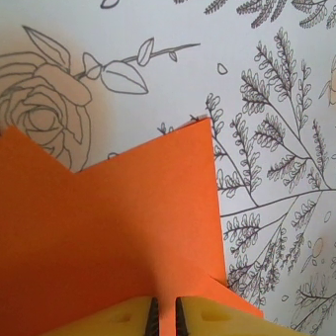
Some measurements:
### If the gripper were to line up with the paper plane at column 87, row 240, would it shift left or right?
left

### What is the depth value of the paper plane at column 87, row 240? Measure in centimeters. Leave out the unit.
7.6

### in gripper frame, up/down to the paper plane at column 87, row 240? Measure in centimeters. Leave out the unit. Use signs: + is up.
2.6

